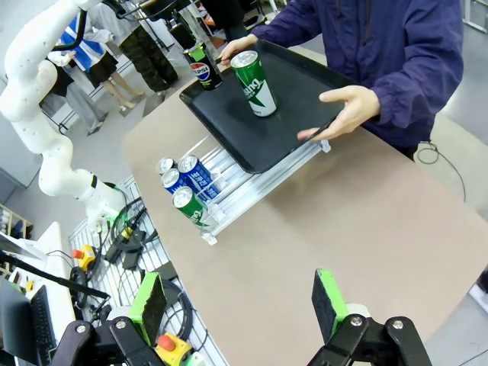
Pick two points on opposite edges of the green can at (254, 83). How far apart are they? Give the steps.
Physical size ≈ 5.1 cm
Edges: (243, 89), (266, 78)
Size in the image = √((266 - 243)² + (89 - 78)²) = 25 px
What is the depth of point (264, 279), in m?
0.561
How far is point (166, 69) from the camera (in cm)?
293.9
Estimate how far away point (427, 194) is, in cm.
50.6
